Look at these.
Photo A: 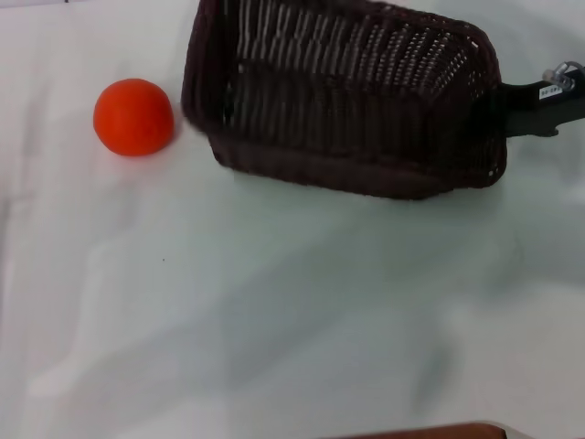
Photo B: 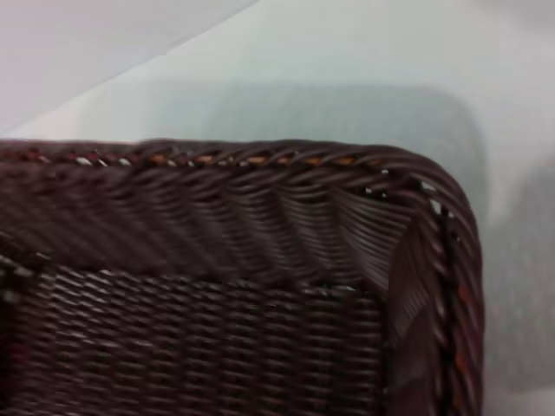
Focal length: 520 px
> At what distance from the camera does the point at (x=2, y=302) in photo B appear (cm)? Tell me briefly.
Approximately 34.5 centimeters.
